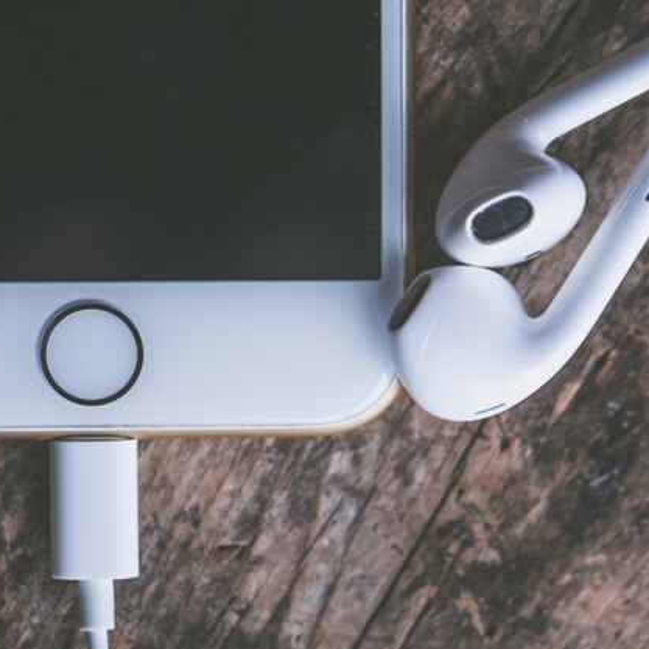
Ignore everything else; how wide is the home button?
0.4 inches
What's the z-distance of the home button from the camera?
6.1 inches
